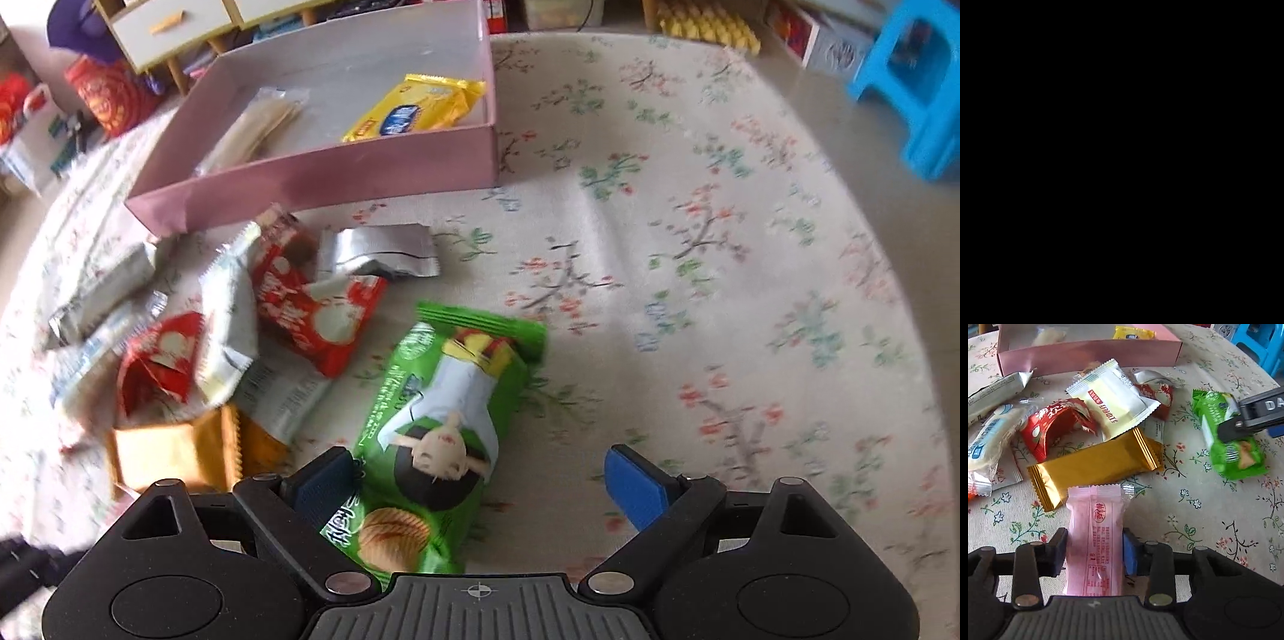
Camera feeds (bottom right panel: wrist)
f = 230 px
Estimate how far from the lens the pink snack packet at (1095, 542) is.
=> 131mm
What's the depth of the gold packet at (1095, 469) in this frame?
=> 177mm
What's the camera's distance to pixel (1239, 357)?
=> 393mm
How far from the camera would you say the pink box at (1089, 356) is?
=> 252mm
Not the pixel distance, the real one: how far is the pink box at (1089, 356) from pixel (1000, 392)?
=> 120mm
